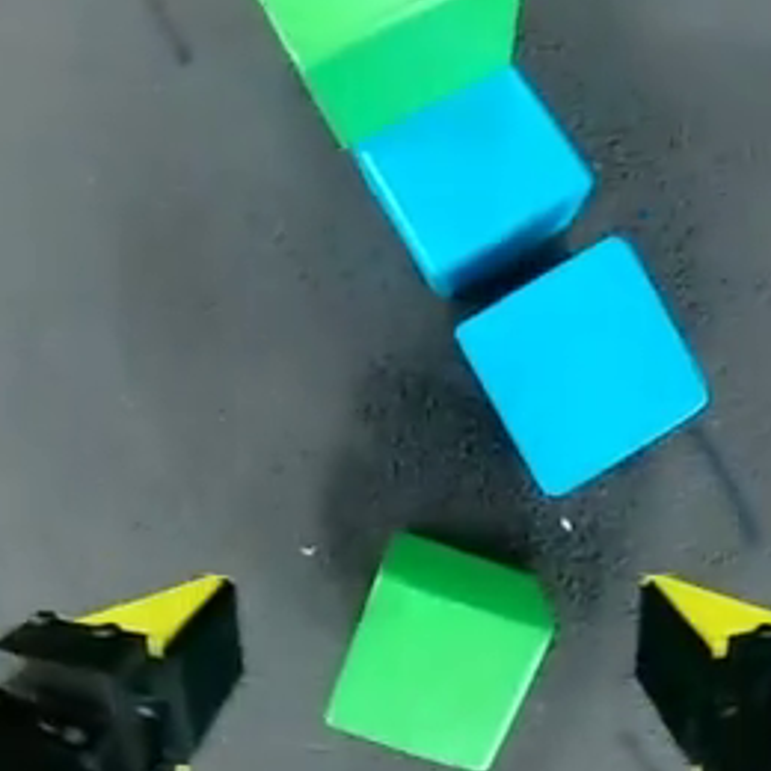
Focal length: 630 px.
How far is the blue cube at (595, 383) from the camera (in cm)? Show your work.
Actual size ≈ 3.0 cm
Endpoints: (535, 279), (634, 451)
Size in the image = sqrt((634 - 535)^2 + (451 - 279)^2) = 198 px
Depth = focal length * actual size / size in the image = 630 * 3.0 / 198 = 9.5 cm
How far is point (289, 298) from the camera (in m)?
0.123
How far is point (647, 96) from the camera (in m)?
0.122
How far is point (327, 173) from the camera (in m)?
0.123
